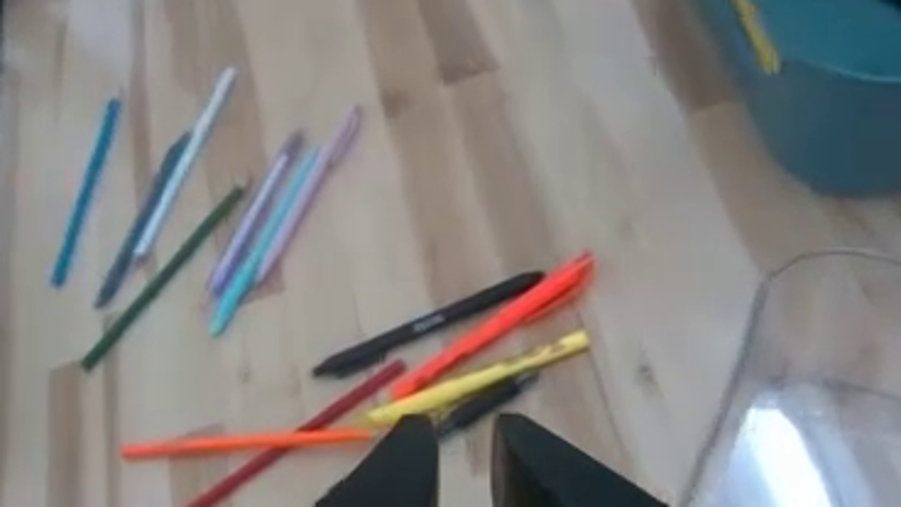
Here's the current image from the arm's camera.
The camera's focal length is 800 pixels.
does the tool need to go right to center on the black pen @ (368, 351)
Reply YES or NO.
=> NO
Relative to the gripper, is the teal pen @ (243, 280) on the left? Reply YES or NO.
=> YES
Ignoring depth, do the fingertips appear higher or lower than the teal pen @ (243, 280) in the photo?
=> lower
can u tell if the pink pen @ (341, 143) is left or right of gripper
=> left
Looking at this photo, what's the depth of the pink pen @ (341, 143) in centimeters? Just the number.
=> 53.8
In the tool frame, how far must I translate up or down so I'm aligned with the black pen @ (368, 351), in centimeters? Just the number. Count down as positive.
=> 13.1
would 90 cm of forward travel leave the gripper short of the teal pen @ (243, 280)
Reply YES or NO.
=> NO
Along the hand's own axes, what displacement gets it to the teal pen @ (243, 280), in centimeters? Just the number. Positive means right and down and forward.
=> (-10.2, 10.8, 38.9)
